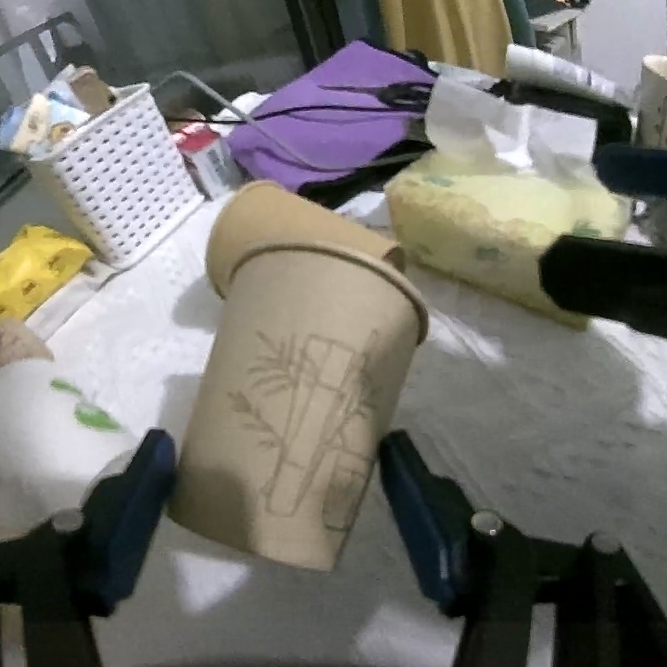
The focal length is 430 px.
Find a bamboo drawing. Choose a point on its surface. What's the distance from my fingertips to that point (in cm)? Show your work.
Where the fingertips would meet: at (272, 444), depth ~ 13.1 cm
Bamboo drawing: at (305, 412), depth ~ 10.3 cm
Ahead = object depth - fingertip depth = 10.3 - 13.1 = -2.8 cm
Right of the fingertips ~ 0.8 cm
Down from the fingertips ~ -1.5 cm
Straight-line distance = sqrt(ahead**2 + right**2 + down**2) = sqrt((-2.8)**2 + 0.8**2 + (-1.5)**2) = 3.3 cm
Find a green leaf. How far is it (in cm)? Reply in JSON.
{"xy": [98, 418], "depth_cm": 17.2}
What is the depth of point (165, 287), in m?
0.292
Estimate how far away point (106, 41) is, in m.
0.440
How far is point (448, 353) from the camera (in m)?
0.189
